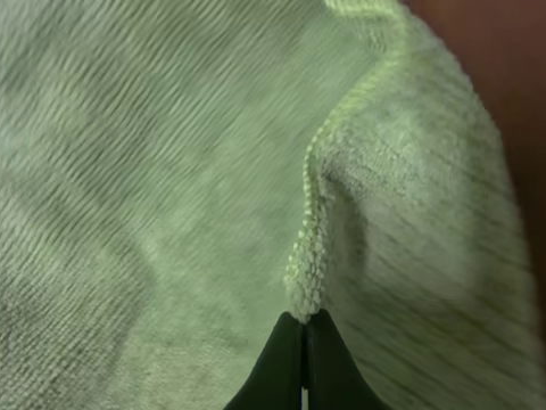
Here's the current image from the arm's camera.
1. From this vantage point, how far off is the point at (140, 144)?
That's 13.2 cm.
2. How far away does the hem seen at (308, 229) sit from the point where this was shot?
The depth is 12.5 cm.
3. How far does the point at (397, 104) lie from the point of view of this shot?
I'd say 12.6 cm.
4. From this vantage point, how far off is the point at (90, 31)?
Maybe 13.3 cm.
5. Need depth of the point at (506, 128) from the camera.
It's about 12.7 cm away.
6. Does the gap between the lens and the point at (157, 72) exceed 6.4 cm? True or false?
True
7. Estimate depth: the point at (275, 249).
Maybe 12.7 cm.
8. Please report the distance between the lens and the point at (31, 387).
Approximately 12.3 cm.
